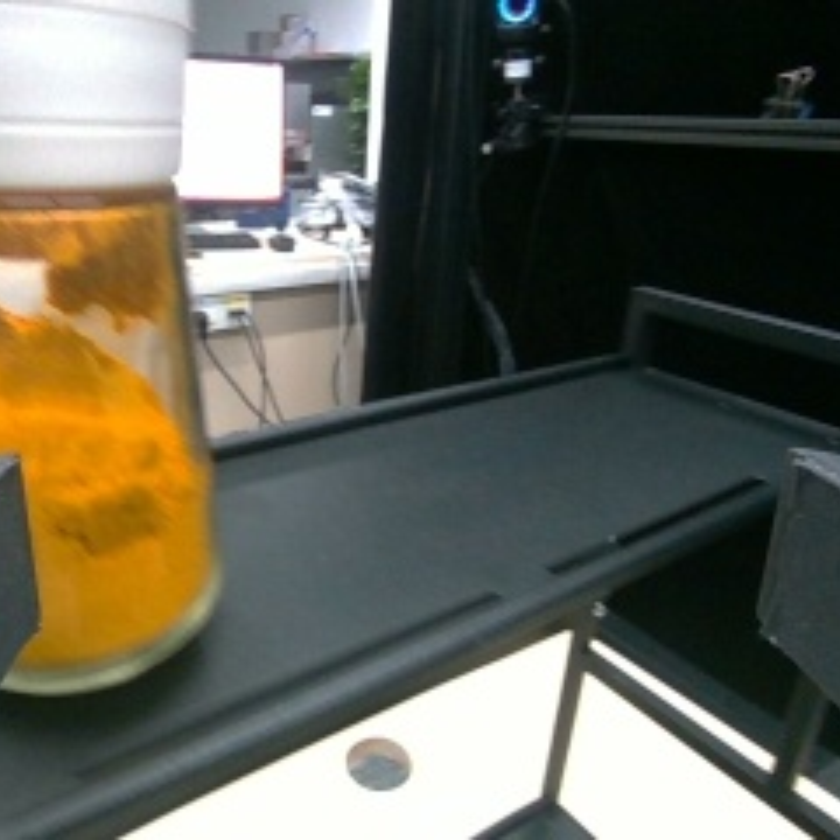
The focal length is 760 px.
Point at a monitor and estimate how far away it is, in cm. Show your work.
Position in the image: (229, 180)
Opposite edges: (229, 61), (229, 215)
Span in pixels = 215 - 61 = 154 px
Real span ≈ 36.2 cm
Distance = focal length · real span / span in pixels = 760 · 36.2 / 154 = 178.6 cm
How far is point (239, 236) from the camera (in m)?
1.926
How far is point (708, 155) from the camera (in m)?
1.147
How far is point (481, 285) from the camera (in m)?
1.593
